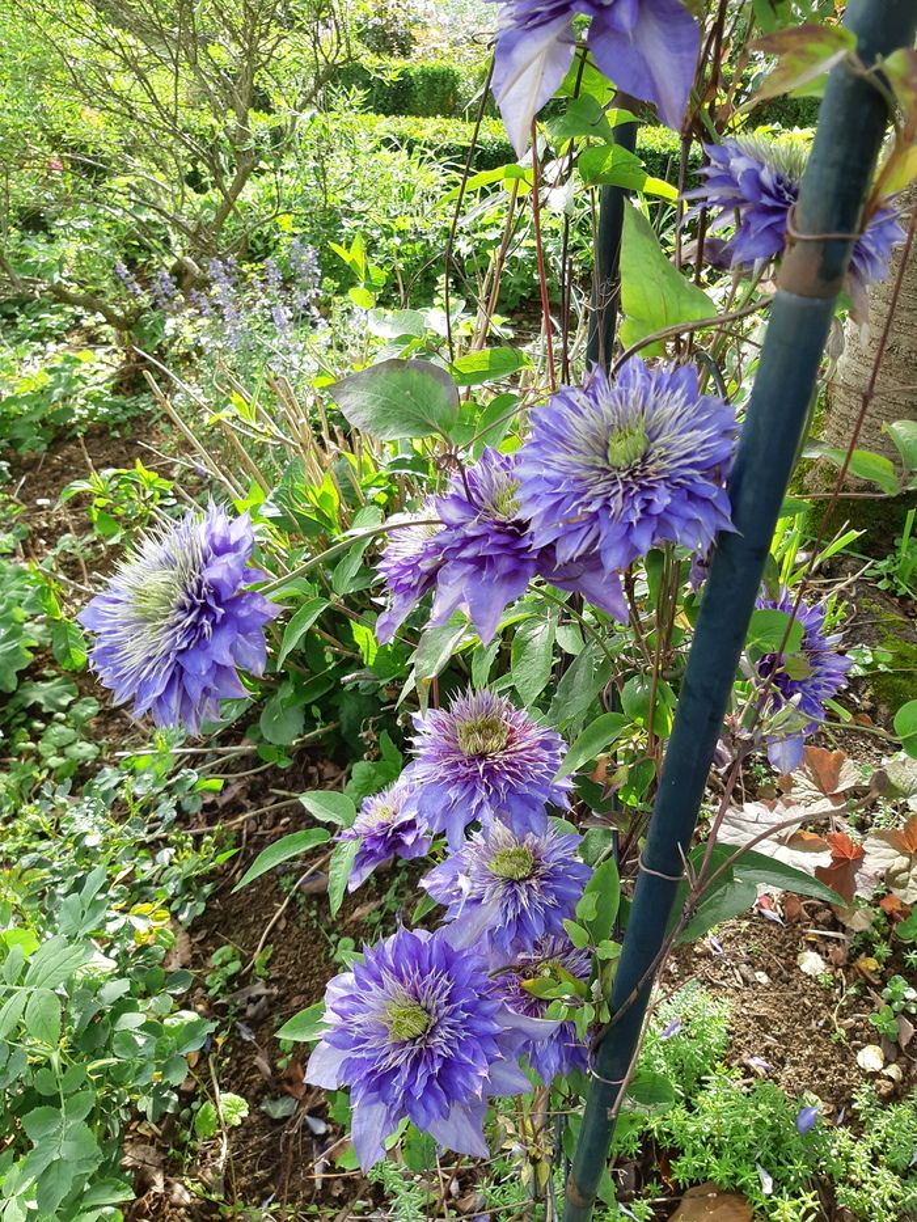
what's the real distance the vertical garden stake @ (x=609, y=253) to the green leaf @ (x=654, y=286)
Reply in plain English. Best guess: 8.4 inches.
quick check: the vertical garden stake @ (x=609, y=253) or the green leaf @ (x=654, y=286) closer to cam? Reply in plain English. Going with the green leaf.
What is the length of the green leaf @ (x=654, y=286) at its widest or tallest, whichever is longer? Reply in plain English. Around 3.8 inches, longest side.
